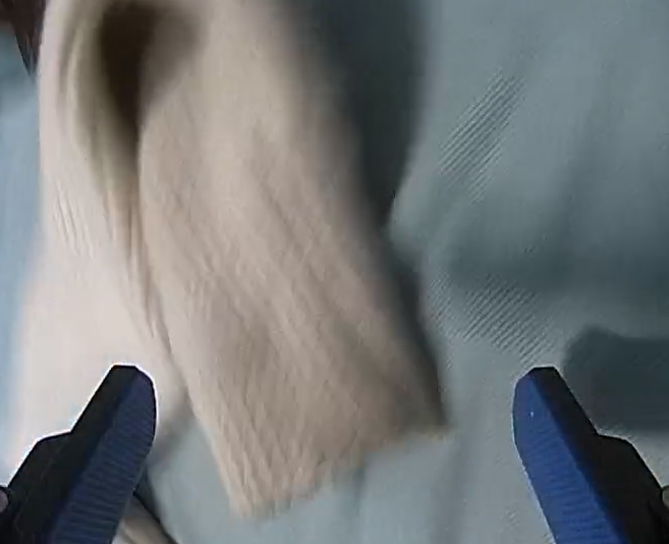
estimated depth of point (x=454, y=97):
18.4 cm
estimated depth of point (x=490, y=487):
16.7 cm
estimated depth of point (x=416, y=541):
18.2 cm
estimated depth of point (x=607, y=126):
14.8 cm
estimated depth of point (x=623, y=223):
14.5 cm
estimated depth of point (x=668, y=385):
13.4 cm
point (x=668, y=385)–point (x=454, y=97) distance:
10.5 cm
